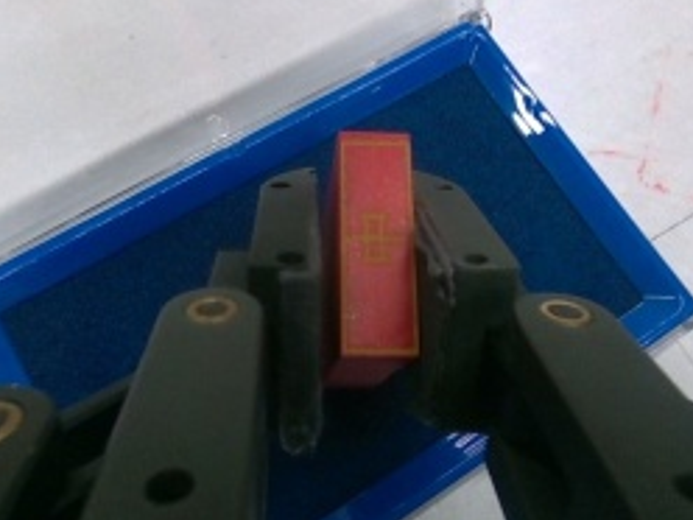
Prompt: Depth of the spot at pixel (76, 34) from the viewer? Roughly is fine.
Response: Approx. 0.15 m

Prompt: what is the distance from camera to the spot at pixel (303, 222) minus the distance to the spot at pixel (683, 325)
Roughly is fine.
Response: Approx. -0.03 m

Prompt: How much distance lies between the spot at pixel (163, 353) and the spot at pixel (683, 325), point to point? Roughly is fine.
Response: Approx. 0.11 m

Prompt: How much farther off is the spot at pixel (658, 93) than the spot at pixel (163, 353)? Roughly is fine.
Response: Approx. 0.10 m

